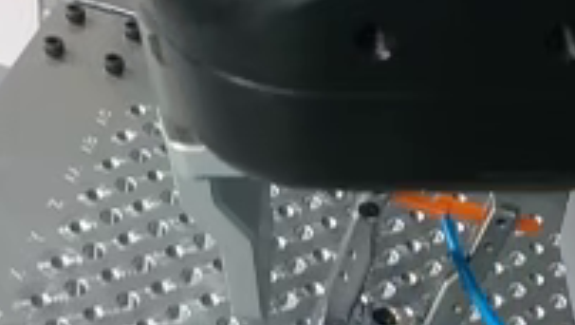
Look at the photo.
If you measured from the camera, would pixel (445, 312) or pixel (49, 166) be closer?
pixel (445, 312)
